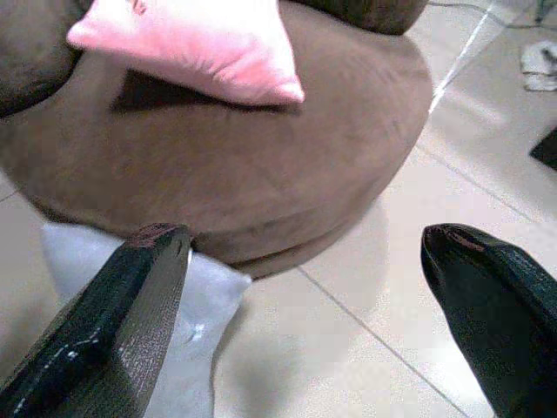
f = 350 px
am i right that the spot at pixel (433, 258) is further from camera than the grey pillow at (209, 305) Nope.
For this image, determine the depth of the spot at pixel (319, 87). About 0.543 m.
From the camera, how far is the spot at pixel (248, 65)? About 0.434 m.
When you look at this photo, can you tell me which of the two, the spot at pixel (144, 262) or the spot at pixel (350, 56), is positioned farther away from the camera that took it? The spot at pixel (350, 56).
